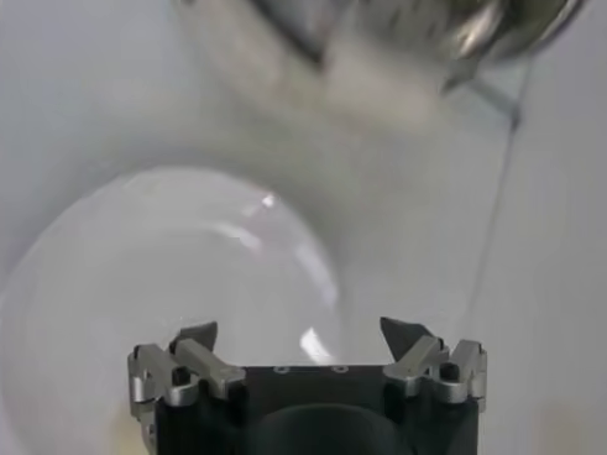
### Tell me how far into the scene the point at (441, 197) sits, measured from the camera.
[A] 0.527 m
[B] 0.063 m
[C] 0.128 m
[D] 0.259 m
A

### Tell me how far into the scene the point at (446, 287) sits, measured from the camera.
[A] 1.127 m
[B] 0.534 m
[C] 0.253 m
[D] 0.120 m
B

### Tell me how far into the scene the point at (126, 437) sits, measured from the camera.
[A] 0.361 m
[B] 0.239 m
A

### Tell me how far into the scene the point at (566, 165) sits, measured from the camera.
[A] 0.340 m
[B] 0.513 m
B

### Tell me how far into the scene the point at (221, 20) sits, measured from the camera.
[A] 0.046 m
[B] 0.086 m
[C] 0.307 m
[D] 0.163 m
C

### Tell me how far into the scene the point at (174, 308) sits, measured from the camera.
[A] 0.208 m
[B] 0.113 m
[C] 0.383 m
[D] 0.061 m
C

